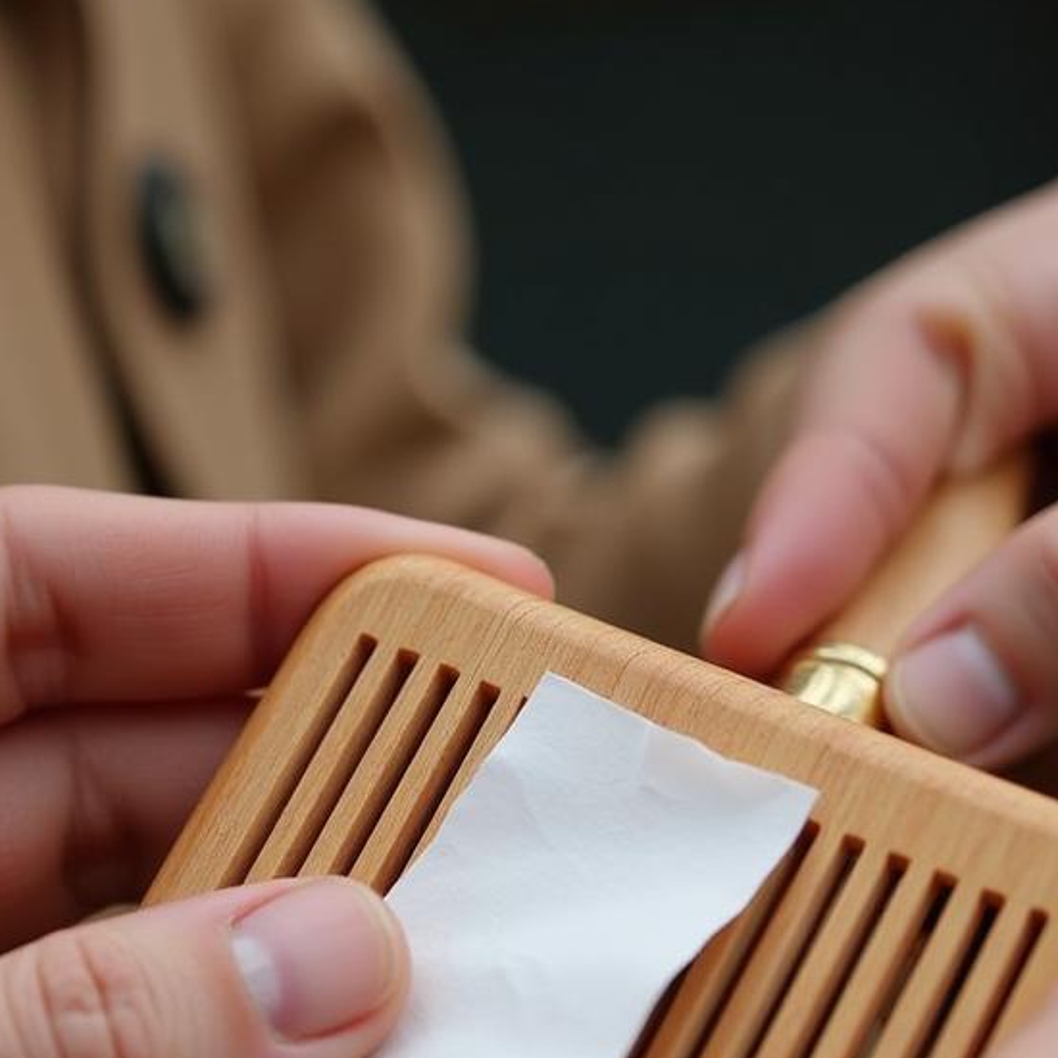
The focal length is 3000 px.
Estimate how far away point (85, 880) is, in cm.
36.0
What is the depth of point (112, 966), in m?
0.278
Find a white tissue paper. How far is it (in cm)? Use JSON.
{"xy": [562, 912], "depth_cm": 29.4}
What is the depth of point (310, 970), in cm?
28.3
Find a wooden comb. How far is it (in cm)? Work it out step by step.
Position in the image: (787, 972)
Endpoints: (276, 680), (1001, 1035)
Size in the image = √((1001 − 276)² + (1035 − 680)²) = 807 px
Real size ≈ 7.8 cm
Distance = focal length × real size ÷ size in the image = 3000 × 7.8 ÷ 807 = 29.0 cm
